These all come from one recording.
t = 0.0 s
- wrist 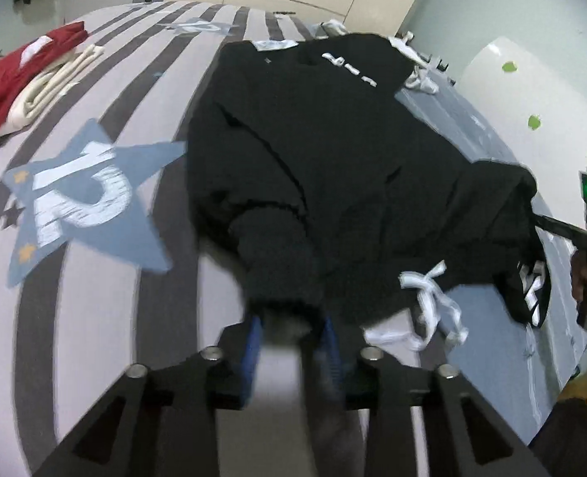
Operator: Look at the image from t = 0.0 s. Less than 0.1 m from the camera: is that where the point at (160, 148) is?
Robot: no
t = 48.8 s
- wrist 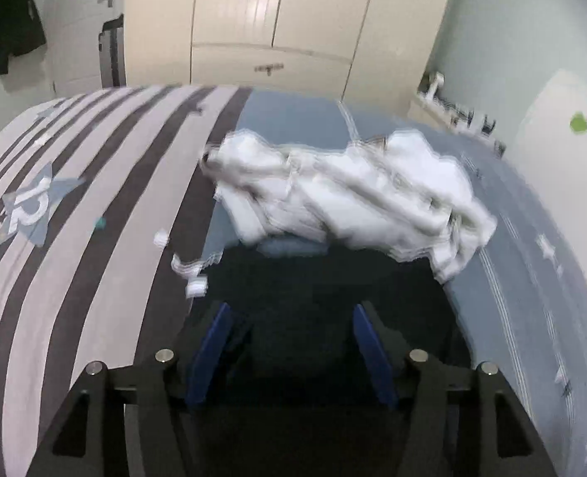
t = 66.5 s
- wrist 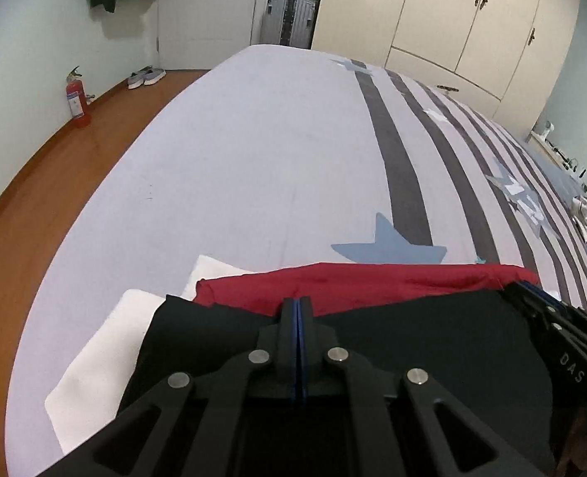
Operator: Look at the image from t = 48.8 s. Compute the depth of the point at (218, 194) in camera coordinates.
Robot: 0.298 m
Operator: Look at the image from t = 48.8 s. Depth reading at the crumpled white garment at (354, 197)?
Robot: 0.244 m
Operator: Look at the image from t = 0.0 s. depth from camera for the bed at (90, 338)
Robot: 0.122 m
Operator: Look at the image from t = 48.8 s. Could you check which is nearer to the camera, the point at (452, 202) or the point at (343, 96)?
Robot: the point at (452, 202)
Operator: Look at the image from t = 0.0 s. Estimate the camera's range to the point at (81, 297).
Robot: 0.132 m
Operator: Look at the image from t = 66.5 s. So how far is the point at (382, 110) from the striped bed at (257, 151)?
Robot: 0.262 m
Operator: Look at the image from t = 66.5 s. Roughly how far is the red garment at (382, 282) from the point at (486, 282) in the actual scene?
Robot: 0.104 m
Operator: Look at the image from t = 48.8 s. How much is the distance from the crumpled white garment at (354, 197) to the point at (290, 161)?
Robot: 0.082 m
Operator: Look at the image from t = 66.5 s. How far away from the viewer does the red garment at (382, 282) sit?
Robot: 0.158 m
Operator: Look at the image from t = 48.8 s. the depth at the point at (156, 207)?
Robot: 0.283 m
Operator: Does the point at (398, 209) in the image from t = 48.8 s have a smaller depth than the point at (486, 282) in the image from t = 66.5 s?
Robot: no
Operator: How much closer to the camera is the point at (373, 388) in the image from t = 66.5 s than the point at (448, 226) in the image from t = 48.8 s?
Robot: 0.190 m
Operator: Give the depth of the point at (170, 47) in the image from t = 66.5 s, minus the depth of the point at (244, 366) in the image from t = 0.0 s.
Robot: 1.384 m
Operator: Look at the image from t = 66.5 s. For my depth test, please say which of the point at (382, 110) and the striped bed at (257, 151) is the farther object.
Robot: the point at (382, 110)
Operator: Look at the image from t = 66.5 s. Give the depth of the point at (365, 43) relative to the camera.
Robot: 0.995 m
